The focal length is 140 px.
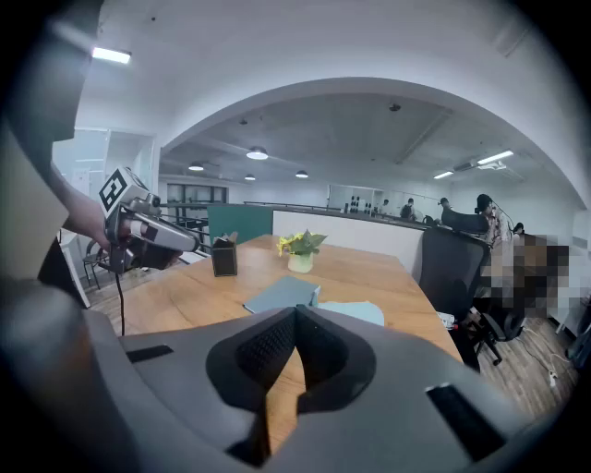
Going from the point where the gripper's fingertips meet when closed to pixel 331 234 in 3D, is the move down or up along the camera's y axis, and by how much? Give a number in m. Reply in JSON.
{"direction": "up", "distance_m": 0.069}

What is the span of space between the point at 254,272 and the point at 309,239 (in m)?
0.26

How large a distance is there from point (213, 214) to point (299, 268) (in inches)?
44.12

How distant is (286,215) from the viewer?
1.06m

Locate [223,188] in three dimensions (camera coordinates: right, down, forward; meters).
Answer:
(-2.807, -1.808, 4.807)

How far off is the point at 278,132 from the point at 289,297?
163.98 inches

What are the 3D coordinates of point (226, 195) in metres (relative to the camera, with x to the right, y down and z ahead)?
(-2.694, -1.578, 4.928)

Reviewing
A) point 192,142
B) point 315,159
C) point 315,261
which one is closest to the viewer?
point 315,261

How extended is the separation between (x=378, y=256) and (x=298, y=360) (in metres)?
0.79

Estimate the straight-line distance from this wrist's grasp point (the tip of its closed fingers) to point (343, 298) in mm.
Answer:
385

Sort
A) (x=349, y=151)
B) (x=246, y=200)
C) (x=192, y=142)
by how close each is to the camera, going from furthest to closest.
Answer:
(x=246, y=200)
(x=349, y=151)
(x=192, y=142)

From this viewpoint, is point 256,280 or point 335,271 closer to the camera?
point 256,280

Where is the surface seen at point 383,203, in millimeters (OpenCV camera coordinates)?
(3587, -1354, 5162)

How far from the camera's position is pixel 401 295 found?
43.4cm

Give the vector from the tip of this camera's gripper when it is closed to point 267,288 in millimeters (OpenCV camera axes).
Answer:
(-90, 119, 333)

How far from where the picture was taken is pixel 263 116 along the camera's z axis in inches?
103.50

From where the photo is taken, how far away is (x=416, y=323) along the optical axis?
0.967 feet

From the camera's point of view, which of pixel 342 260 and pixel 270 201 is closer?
pixel 342 260

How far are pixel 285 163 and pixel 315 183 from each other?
4.820 feet

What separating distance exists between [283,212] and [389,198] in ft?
18.75

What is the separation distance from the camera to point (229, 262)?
0.49 meters

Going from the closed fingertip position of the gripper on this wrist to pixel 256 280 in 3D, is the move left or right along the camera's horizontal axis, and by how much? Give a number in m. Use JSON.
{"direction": "left", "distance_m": 0.144}

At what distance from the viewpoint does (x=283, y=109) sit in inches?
98.25

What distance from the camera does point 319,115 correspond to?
2681 millimetres

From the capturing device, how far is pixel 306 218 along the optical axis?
1013 mm

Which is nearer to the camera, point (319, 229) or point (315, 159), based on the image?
point (319, 229)

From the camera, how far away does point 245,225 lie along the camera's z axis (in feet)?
3.93
